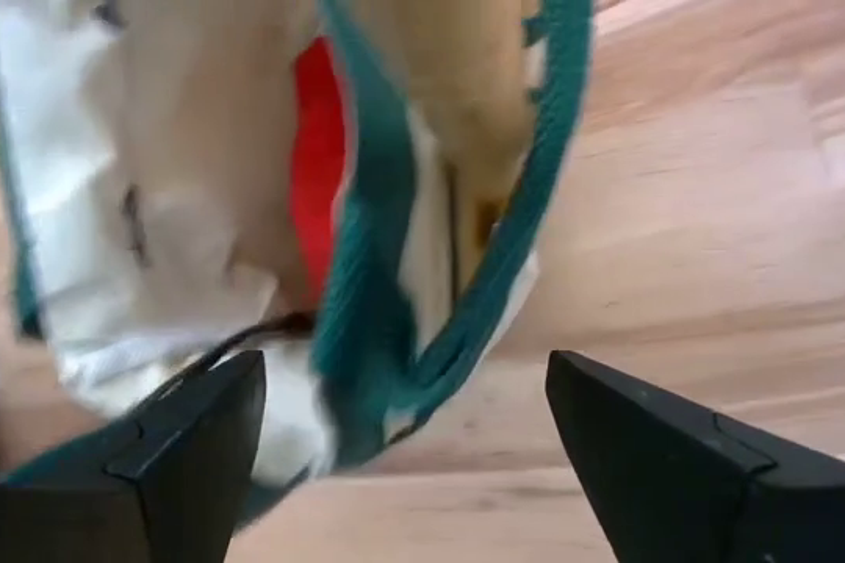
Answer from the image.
<question>How should the jaws travel relative to themselves to get to the bag at pixel x=252, y=149?
[a] left 5.8 cm, then down 3.4 cm, then forward 11.6 cm [b] right 5.8 cm, then up 3.4 cm, then forward 11.6 cm [c] left 5.8 cm, then up 3.4 cm, then forward 11.6 cm [d] right 5.8 cm, then down 3.4 cm, then forward 11.6 cm</question>
<answer>c</answer>
